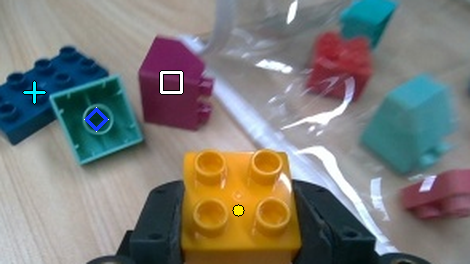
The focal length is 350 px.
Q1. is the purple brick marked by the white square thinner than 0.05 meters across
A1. Yep

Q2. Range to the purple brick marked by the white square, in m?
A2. 0.161

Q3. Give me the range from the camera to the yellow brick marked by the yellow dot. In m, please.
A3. 0.094

